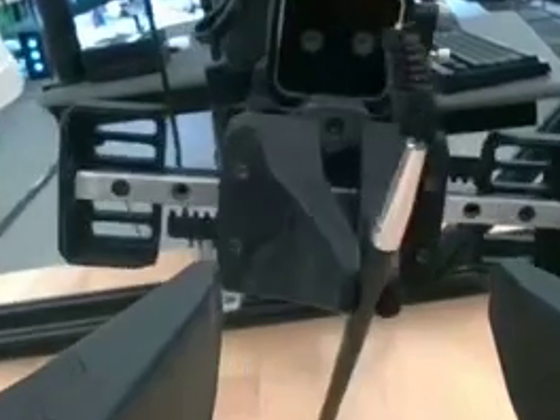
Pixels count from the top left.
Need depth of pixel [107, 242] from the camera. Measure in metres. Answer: I'd say 0.246 metres.
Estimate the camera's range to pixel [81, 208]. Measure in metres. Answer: It's 0.236 metres away.
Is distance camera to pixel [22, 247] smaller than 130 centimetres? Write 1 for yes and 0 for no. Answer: 0
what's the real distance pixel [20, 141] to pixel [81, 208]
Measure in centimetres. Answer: Best guess: 493.6 centimetres.
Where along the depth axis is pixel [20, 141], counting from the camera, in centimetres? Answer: It's 482.1 centimetres away.
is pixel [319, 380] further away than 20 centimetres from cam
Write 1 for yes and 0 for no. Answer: 1
